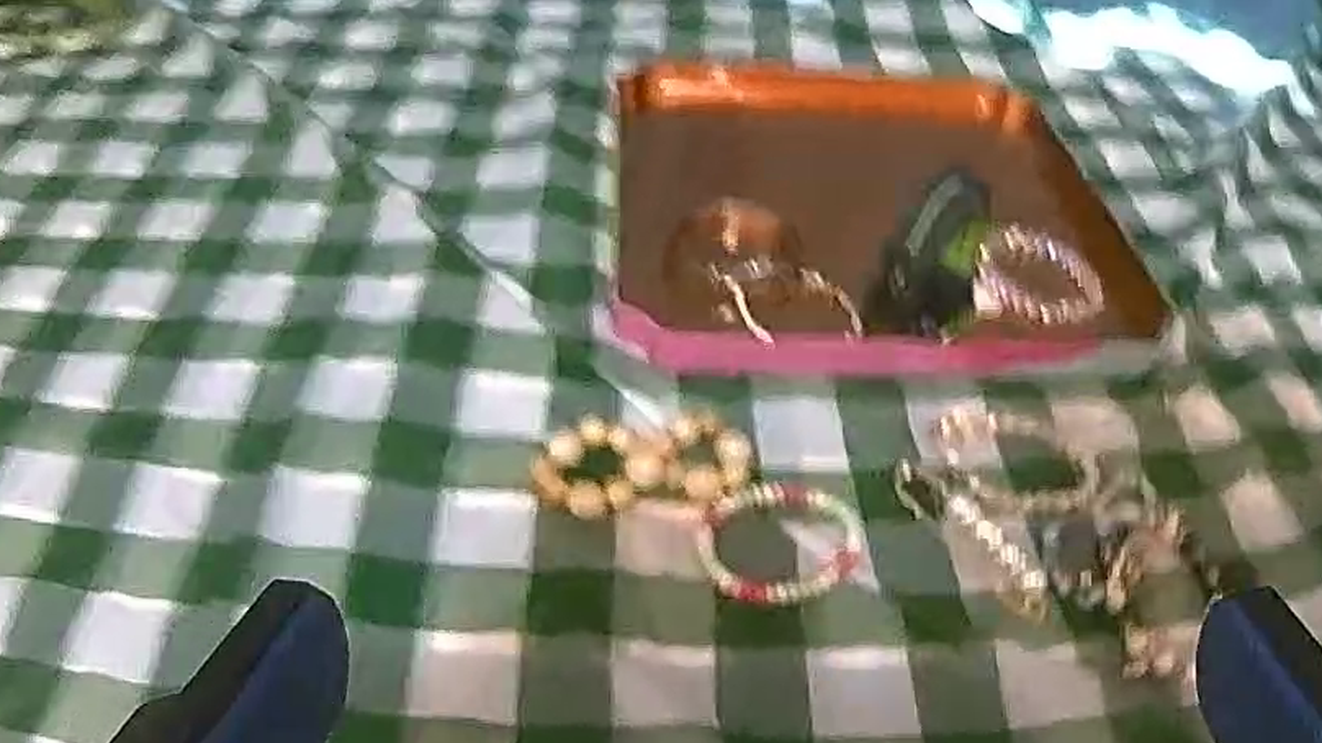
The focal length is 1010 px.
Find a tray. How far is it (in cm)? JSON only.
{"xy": [831, 149], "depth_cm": 54.7}
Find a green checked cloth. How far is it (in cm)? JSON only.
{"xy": [59, 341], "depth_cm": 34.4}
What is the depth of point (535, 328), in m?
0.391
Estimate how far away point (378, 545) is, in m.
0.299
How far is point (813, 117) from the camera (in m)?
0.576
